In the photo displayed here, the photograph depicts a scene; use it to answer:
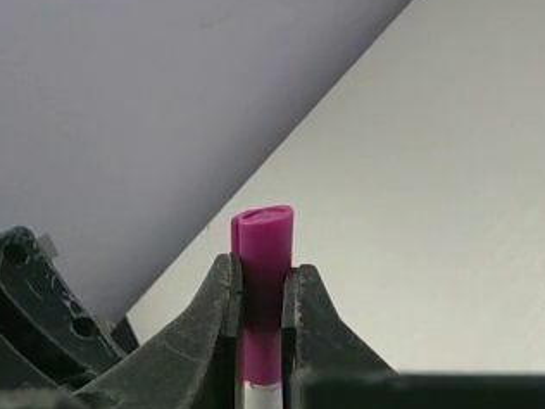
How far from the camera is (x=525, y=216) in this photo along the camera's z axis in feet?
1.582

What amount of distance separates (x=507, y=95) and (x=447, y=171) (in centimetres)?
8.7

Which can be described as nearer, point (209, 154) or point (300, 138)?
point (300, 138)

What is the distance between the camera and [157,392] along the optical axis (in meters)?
0.079

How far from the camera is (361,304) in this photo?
0.540m

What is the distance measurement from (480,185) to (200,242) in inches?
13.57

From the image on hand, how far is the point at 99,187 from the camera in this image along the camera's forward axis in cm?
77.1

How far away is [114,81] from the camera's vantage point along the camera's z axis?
29.11 inches

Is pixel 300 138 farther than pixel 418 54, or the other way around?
pixel 300 138

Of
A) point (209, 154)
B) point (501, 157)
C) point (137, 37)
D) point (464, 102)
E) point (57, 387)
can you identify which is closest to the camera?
point (57, 387)

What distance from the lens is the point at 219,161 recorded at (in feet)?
2.687

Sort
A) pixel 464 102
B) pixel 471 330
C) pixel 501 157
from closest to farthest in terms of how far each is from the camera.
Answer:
pixel 471 330, pixel 501 157, pixel 464 102

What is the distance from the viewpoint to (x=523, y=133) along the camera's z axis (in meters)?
0.535

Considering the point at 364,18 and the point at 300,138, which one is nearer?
the point at 300,138

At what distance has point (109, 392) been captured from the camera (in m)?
0.078

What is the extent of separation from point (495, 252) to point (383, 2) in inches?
17.99

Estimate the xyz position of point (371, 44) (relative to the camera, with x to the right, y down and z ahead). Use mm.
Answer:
(125, -202, 846)

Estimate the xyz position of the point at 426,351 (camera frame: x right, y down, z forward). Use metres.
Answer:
(0.108, 0.102, 0.469)

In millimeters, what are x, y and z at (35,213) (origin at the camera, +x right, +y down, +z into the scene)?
(-258, 9, 752)

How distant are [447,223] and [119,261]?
0.426 meters

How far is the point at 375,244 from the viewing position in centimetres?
57.3

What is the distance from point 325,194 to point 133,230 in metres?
0.258

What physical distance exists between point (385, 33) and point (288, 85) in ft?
0.428
